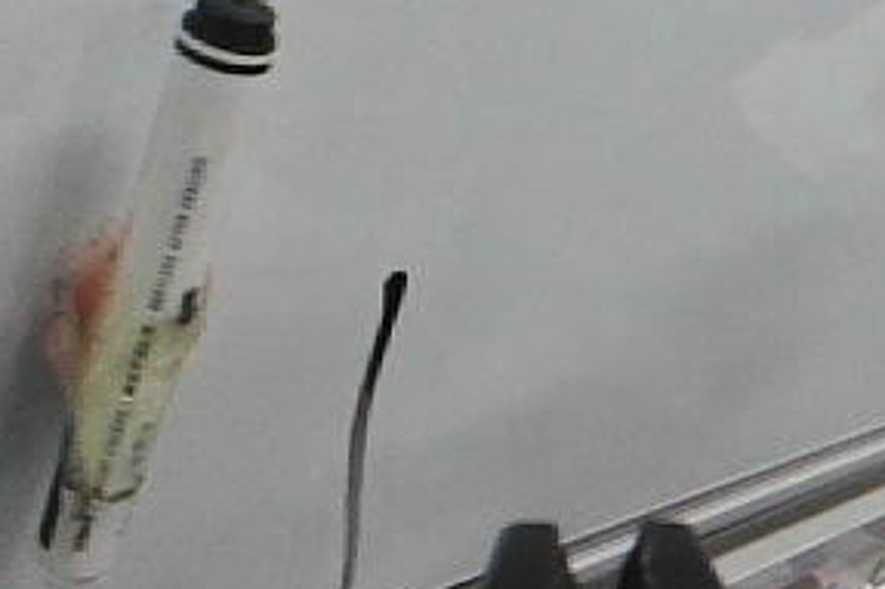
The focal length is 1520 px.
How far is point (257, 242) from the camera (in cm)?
29.4
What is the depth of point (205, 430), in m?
0.314
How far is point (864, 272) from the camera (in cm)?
49.3
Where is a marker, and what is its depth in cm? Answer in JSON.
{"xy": [146, 331], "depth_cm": 25.4}
